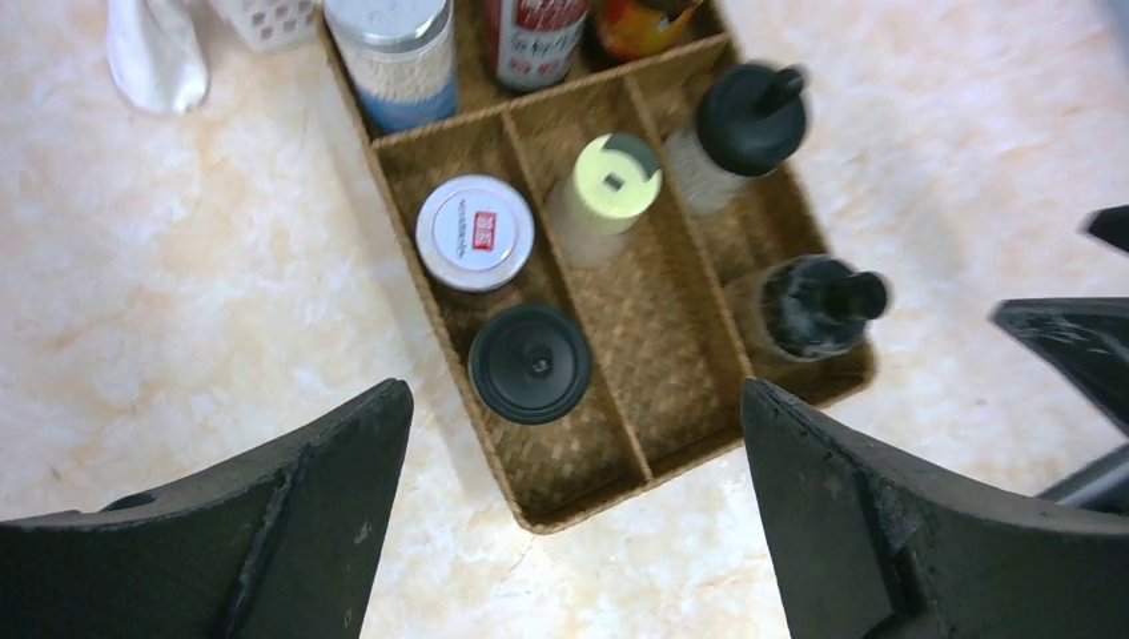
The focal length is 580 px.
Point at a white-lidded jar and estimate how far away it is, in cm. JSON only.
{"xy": [475, 216], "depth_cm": 30.6}
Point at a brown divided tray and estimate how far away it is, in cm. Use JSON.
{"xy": [653, 422], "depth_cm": 41.0}
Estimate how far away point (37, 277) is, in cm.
35.8
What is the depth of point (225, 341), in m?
0.37
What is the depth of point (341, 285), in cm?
38.7
